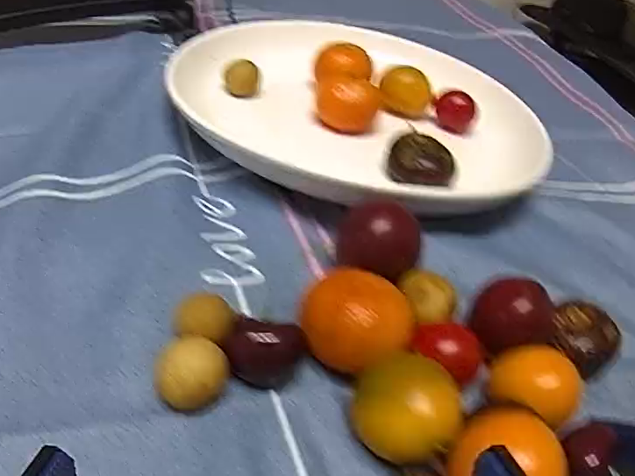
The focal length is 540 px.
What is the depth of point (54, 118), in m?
0.32
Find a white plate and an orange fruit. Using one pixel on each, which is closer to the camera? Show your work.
White plate: pixel (272, 134), depth ≈ 31.9 cm
Orange fruit: pixel (355, 320), depth ≈ 19.0 cm
Comparison: 19.0 < 31.9
Closer: orange fruit
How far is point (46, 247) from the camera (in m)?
0.24
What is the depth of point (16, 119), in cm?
31.9
